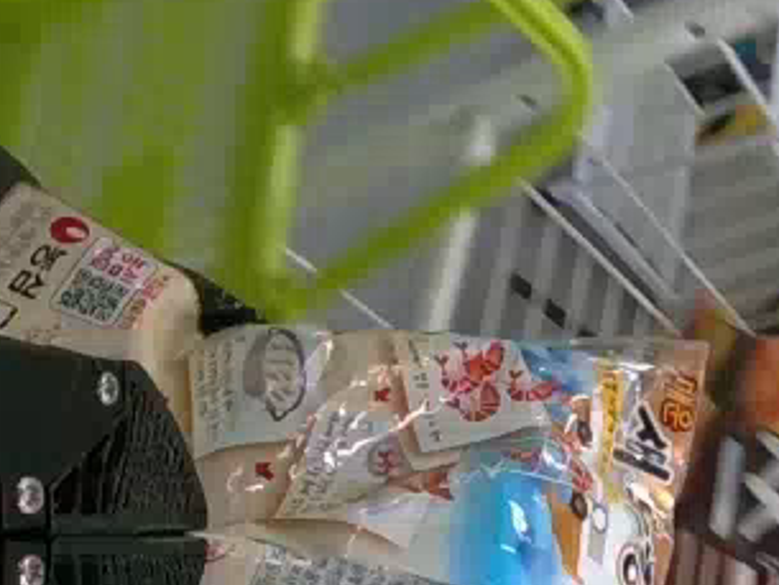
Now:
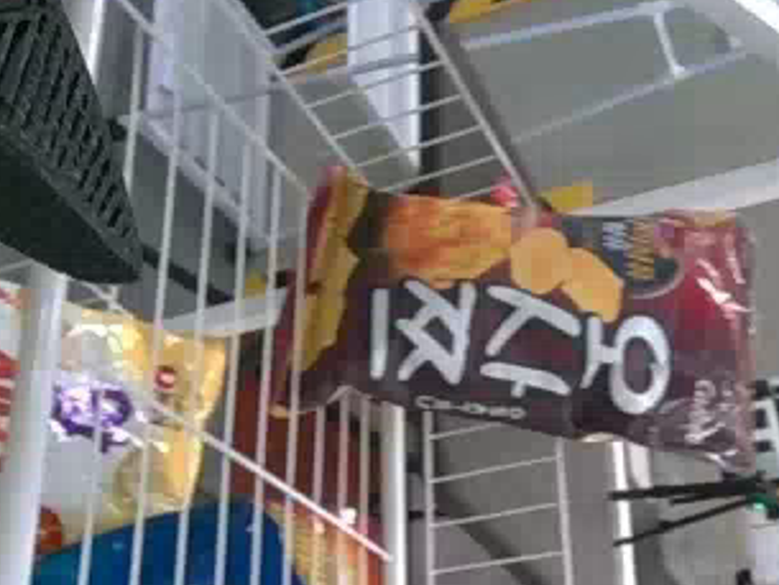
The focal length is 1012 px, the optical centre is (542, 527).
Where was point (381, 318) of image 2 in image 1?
[729, 473]
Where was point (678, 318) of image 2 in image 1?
out of view
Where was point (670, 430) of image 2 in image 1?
out of view
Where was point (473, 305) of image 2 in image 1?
out of view
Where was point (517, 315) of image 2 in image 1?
out of view
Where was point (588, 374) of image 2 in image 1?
out of view
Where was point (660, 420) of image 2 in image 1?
out of view
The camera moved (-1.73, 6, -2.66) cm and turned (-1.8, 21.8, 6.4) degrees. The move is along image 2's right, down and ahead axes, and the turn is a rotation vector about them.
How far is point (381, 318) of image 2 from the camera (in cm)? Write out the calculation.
In image 1: (729, 473)
Lens distortion: small
With the camera's turn undone = (729, 473) rotated by (1.8, -21.8, -6.4) degrees = (331, 442)
Disparity in y = 442 - 318 = 124 px
Pixels from centre = 442 - 527 = -85 px
Depth = (focal length · move down - pixels from centre · move ahead) / disparity = (1012 · 6 - (-85) · (-2.66)) / 124 = (6072 - 226.1) / 124 = 5845.9 / 124 = 47.1 cm
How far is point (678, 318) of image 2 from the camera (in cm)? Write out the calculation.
In image 1: out of view, so can't triangulate
Estimated depth ≈ 50.9 cm
